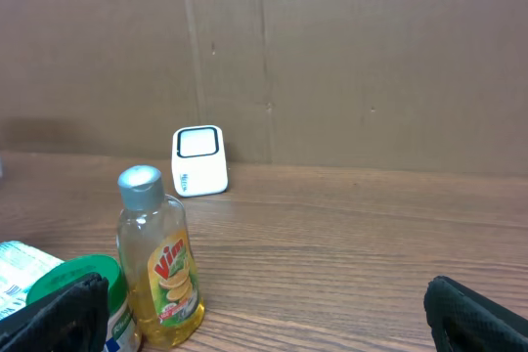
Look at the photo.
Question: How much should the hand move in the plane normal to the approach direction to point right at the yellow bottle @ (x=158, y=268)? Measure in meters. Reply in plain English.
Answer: Aligning the claw with the yellow bottle @ (x=158, y=268) in the gripper's own frame takes 0.093 m to the left and 0.101 m down.

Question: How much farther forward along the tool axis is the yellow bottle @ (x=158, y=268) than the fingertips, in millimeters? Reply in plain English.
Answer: Along the tool axis, the yellow bottle @ (x=158, y=268) sits beyond the tool tip by 125 mm.

